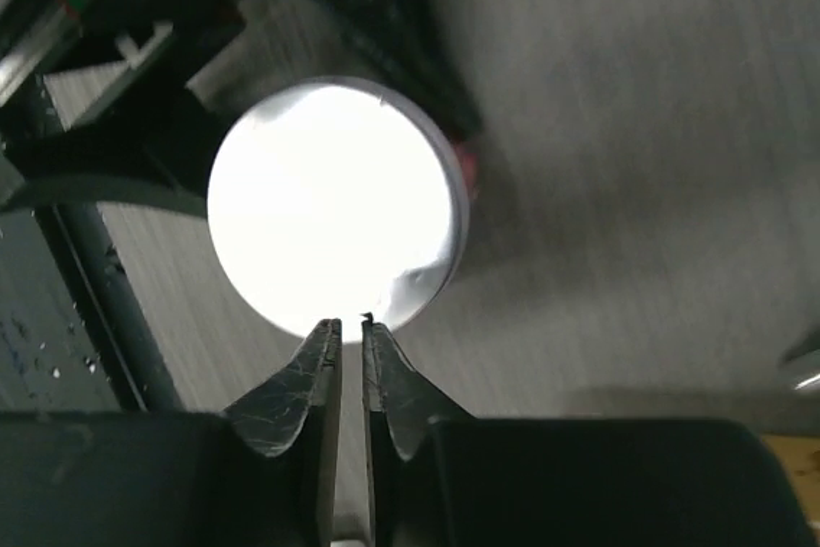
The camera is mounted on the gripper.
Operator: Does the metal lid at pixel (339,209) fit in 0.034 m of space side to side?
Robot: No
